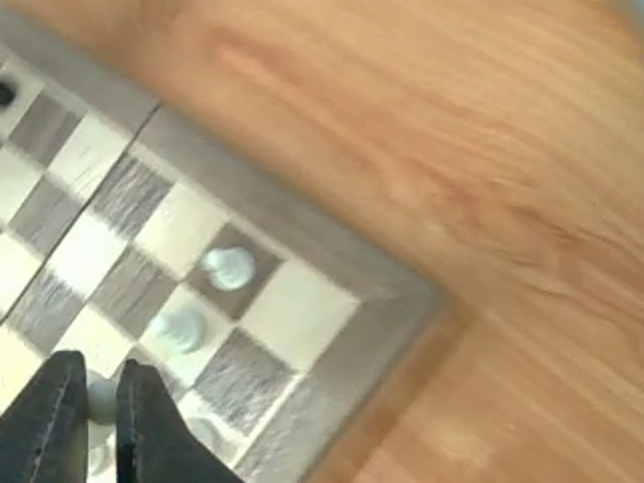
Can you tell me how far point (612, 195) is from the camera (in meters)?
0.334

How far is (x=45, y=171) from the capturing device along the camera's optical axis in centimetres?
37.1

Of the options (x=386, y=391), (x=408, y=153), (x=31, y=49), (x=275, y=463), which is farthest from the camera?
(x=31, y=49)

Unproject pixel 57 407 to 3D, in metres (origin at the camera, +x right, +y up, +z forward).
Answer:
(-0.035, -0.022, 0.110)

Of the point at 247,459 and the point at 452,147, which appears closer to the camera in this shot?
the point at 247,459

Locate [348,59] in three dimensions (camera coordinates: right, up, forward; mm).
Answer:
(9, 77, 376)

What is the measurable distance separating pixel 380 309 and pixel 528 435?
0.218ft

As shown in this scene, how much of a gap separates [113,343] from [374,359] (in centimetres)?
10.5

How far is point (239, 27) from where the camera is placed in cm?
39.5

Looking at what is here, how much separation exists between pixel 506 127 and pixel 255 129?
10.1 centimetres

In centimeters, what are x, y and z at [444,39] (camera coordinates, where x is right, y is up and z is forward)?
(4.7, 8.1, 36.7)

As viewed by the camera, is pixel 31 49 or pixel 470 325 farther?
pixel 31 49

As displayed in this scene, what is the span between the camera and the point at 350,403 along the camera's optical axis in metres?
0.310

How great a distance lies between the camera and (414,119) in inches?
14.20

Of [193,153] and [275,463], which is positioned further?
[193,153]

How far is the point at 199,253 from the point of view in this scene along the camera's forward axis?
0.341 m

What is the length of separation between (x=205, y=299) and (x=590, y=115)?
15.7cm

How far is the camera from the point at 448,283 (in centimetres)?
33.9

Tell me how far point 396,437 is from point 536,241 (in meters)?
0.088

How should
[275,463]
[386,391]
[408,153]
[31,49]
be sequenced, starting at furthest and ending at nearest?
[31,49]
[408,153]
[386,391]
[275,463]

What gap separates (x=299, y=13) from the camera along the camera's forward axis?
0.389 metres

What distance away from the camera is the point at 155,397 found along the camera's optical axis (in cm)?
11.8

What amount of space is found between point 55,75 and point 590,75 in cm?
22.2
